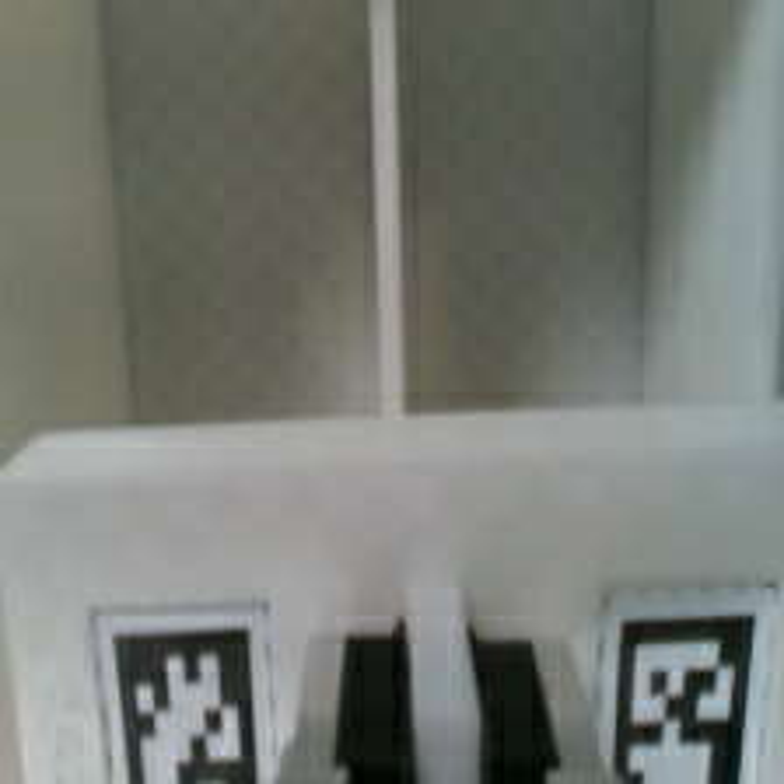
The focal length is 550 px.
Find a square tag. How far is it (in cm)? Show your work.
Location: (187, 694)
Endpoints: (102, 701), (270, 694)
Apparent span = sqrt((270 - 102)^2 + (701 - 694)^2) = 168 px
Physical span ≈ 2.2 cm
Distance = focal length * physical span / apparent span = 550 * 2.2 / 168 = 7.2 cm
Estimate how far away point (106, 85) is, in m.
0.125
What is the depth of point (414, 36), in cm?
12.4
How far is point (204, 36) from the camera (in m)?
0.124
